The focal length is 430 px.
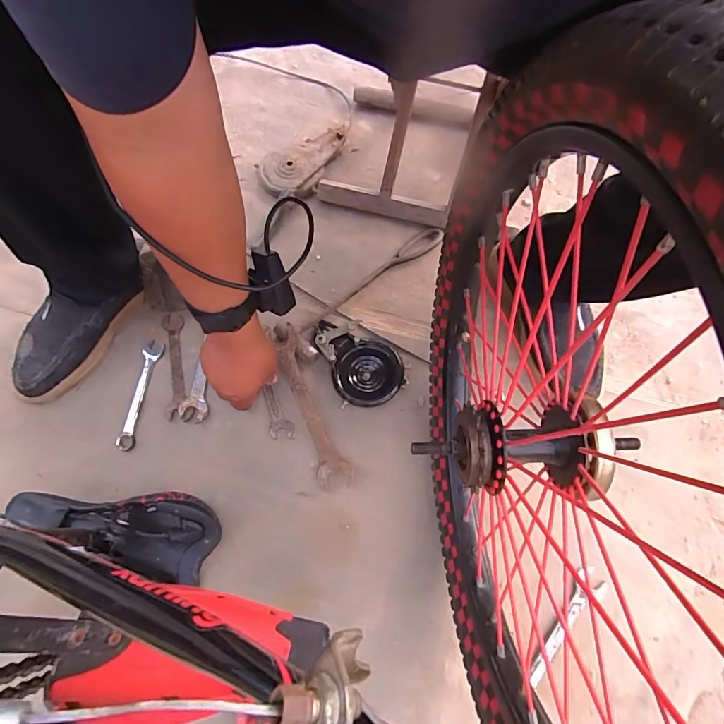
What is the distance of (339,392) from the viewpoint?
1.909ft

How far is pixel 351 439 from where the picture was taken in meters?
0.57

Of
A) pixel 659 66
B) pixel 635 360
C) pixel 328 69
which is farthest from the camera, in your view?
pixel 328 69

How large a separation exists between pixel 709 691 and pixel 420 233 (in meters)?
0.67

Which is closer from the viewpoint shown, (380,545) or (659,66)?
(659,66)

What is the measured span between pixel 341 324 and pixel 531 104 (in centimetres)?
40.5

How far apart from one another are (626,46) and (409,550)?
1.667ft

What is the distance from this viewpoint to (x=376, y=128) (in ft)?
2.49

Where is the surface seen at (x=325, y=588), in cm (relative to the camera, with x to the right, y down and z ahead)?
(-4.3, 26.6, 50.8)

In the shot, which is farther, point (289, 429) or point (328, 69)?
point (328, 69)

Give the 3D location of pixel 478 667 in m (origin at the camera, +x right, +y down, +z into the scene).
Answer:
(0.104, 0.271, 0.386)

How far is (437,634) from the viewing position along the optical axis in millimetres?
498

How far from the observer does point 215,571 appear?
1.672 feet

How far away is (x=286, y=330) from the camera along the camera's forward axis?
0.59 m

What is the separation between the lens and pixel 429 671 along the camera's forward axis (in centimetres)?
47.7

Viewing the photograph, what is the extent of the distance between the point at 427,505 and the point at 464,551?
0.292ft

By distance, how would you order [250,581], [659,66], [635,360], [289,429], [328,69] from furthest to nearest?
[328,69], [635,360], [289,429], [250,581], [659,66]

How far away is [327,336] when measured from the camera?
611 millimetres

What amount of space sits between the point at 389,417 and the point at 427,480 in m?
0.10

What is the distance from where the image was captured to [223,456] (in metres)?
0.56

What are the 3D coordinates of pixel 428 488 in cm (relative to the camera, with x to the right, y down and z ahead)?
(8.5, 16.2, 55.4)

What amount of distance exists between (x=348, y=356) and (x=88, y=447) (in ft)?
1.19

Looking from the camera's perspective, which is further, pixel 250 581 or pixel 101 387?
pixel 101 387
